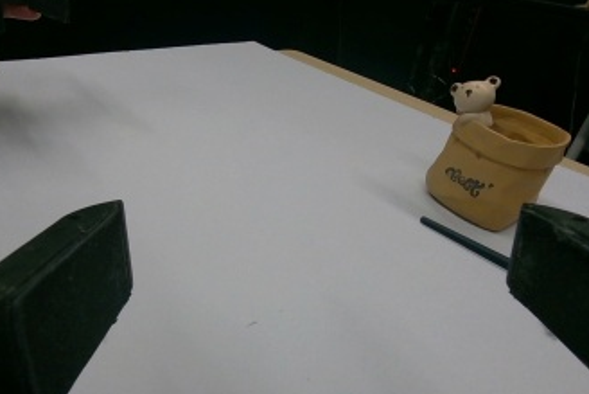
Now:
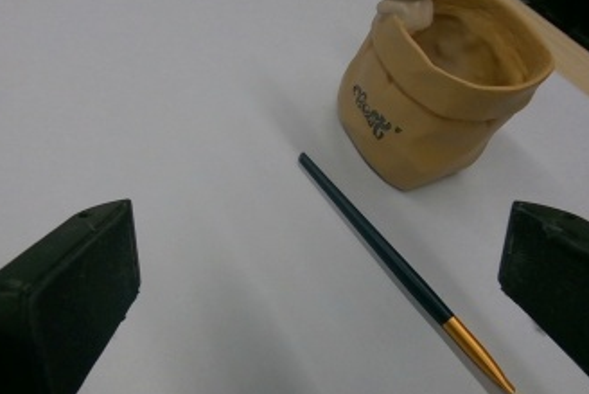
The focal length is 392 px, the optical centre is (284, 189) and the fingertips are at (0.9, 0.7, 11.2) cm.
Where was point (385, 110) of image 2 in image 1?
[478, 176]
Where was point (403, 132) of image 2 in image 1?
[494, 186]
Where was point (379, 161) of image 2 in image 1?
[477, 213]
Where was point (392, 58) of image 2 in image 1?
[479, 142]
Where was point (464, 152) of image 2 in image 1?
[533, 194]
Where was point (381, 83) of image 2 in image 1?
[471, 160]
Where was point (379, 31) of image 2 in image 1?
[464, 130]
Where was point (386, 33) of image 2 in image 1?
[470, 129]
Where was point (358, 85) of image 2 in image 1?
[451, 167]
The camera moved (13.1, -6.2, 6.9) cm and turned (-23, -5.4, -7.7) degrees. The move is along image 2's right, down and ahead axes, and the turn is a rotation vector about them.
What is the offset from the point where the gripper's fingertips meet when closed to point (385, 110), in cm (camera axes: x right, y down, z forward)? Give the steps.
Same point in image 1: (478, 176)
Lens distortion: small
Without the rotation = (478, 176) rotated by (23, 5.4, 7.7) degrees = (558, 36)
Parallax in x = 558 − 385 = 173 px
Pixels from centre = 558 − 284 = 274 px
Depth = (focal length × move right − pixels from centre × move ahead) ÷ parallax = (392 × 13.1 − 274 × 6.9) ÷ 173 = (5135.2 − 1890.6) ÷ 173 = 3244.6 ÷ 173 = 18.8 cm
Right of the camera = (x − centre x) × depth ÷ focal length = (385 − 284) × 18.8 ÷ 392 = 4.8 cm
Down from the camera = (y − centre y) × depth ÷ focal length = (110 − 189) × 18.8 ÷ 392 = -3.8 cm
Offset = (right, down, depth) − fingertips = (4.8, -3.8, 18.8) − (0.9, 0.7, 11.2) = (3.9, -4.5, 7.6) cm
If I closed now, would that point be between the fingertips? no
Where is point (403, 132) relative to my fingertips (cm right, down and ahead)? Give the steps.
Same point in image 1: (494, 186)
Lens distortion: small
Without the rotation = (494, 186) rotated by (23, 5.4, 7.7) degrees = (573, 51)
Parallax in x = 573 − 403 = 170 px
Pixels from centre = 573 − 284 = 289 px
Depth = (focal length × move right − pixels from centre × move ahead) ÷ parallax = (392 × 13.1 − 289 × 6.9) ÷ 170 = (5135.2 − 1994.1) ÷ 170 = 3141.1 ÷ 170 = 18.5 cm
Right of the camera = (x − centre x) × depth ÷ focal length = (403 − 284) × 18.5 ÷ 392 = 5.6 cm
Down from the camera = (y − centre y) × depth ÷ focal length = (132 − 189) × 18.5 ÷ 392 = -2.7 cm
Offset = (right, down, depth) − fingertips = (5.6, -2.7, 18.5) − (0.9, 0.7, 11.2) = (4.7, -3.4, 7.3) cm
If I closed now, would that point be between the fingertips? no
